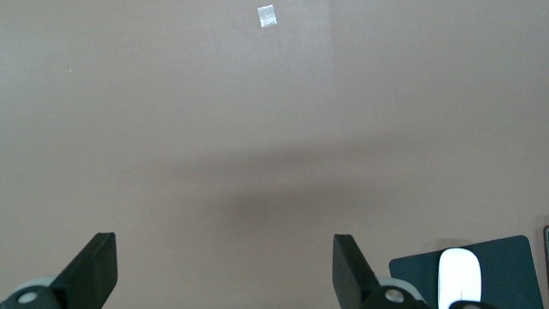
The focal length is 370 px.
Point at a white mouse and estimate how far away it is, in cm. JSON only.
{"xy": [460, 275], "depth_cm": 53.4}
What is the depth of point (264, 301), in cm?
58.9
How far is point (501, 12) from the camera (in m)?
0.518
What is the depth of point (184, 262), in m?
0.599
